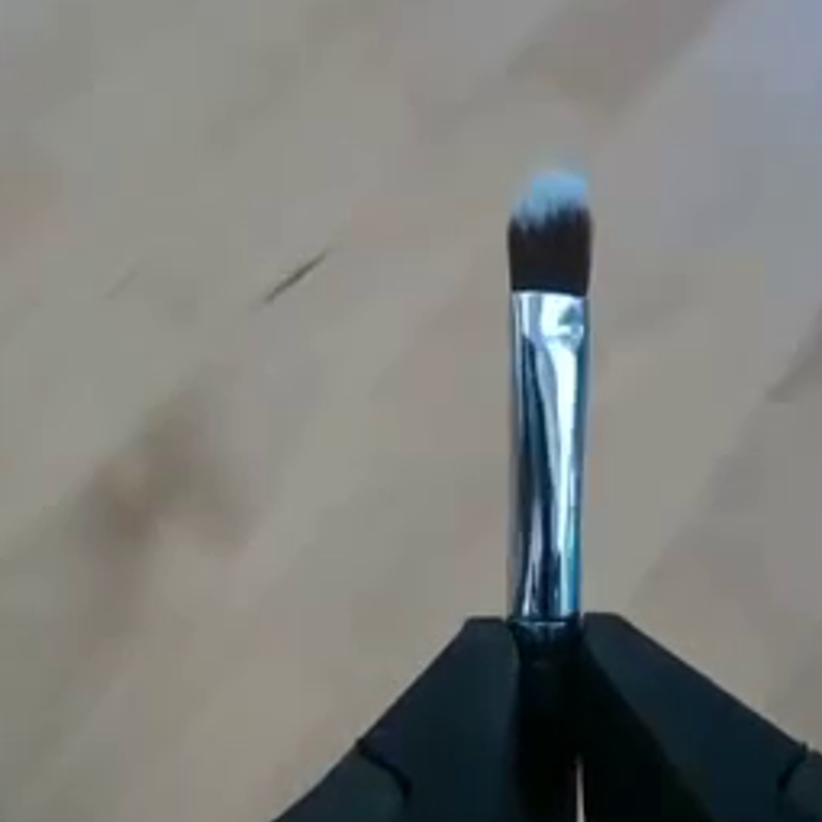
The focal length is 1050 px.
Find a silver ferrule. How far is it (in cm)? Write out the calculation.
Position in the image: (549, 317)
Edges: (545, 630), (551, 295)
Apparent size = √((551 − 545)² + (630 − 295)²) = 335 px
Physical size ≈ 3.3 cm
Depth = focal length × physical size / apparent size = 1050 × 3.3 / 335 = 10.3 cm
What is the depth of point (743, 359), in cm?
32.4
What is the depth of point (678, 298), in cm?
33.1
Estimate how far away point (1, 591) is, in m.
0.262
